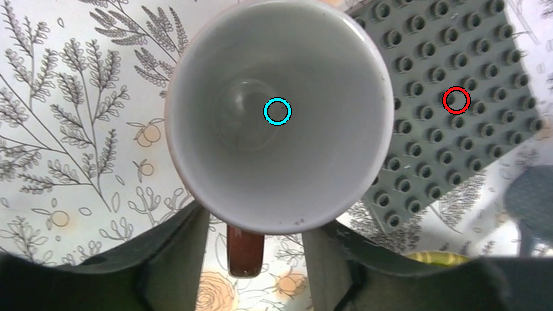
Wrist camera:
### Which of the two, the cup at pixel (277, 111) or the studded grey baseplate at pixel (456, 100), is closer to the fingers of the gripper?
The cup

